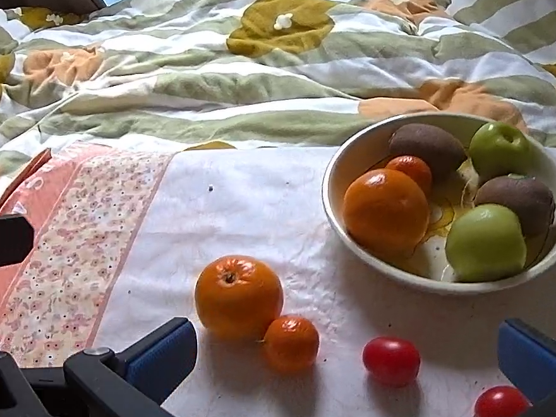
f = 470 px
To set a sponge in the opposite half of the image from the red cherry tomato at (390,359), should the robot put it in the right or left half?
left
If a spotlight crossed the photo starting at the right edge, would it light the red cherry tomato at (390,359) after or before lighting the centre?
before
